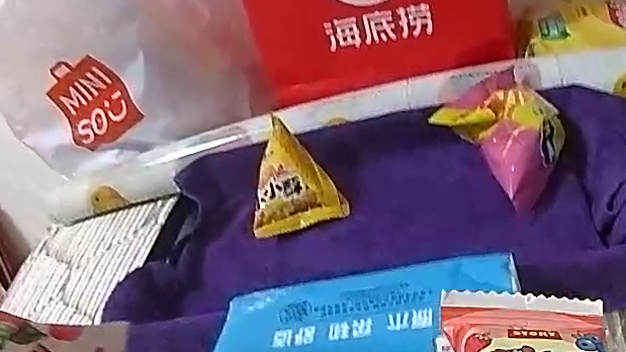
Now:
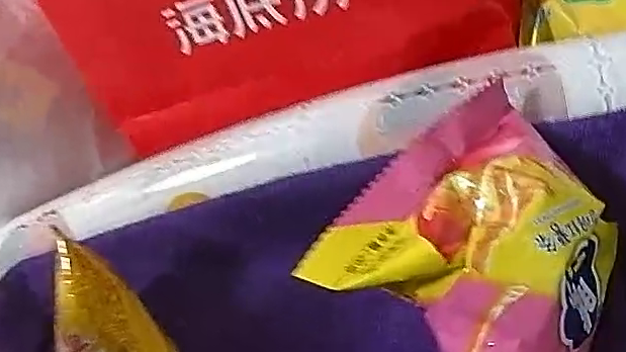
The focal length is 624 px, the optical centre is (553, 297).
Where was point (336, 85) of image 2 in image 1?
[418, 76]
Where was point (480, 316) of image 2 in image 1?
[507, 136]
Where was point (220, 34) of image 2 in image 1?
[356, 41]
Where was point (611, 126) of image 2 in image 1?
[563, 91]
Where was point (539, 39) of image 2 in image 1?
[528, 56]
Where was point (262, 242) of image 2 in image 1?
[378, 146]
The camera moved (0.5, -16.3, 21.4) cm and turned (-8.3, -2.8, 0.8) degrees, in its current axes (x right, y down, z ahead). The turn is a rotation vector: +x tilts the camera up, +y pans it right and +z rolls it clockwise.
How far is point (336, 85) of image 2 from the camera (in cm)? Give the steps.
In image 1: (418, 76)
Lens distortion: too large to triangulate
Depth ≈ 27.0 cm
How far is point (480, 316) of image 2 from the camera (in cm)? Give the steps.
In image 1: (507, 136)
Lens distortion: small
Without the rotation = (507, 136) rotated by (8.3, 2.8, -0.8) degrees = (533, 36)
Parallax in y = 36 − 316 = -280 px
Pixels from centre = 36 − 297 = -261 px
Depth = (focal length × move down − pixels from centre × move ahead) ÷ parallax = (624 × (-16.3) − (-261) × 21.4) ÷ (-280) = (-10171.2 − (-5585.4)) ÷ (-280) = -4585.8 ÷ (-280) = 16.4 cm
